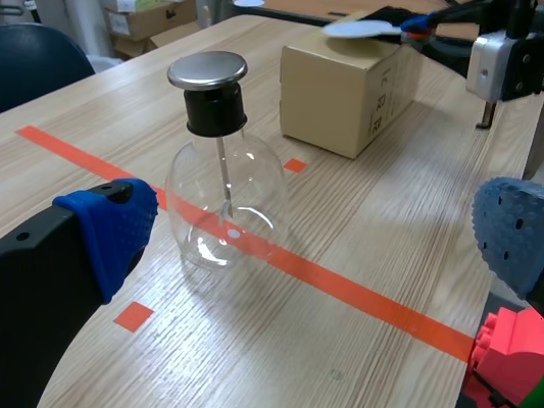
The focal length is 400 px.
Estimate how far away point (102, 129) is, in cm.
48.2
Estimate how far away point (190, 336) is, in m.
0.27
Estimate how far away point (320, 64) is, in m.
0.39
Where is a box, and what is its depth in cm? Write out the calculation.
Pixel: (345, 87)
Opposite edges: (334, 151), (355, 40)
Span in pixels = √((355 − 334)² + (151 − 40)²) = 113 px
True span ≈ 11.7 cm
Depth = focal length × true span / span in pixels = 400 × 11.7 / 113 = 41.4 cm
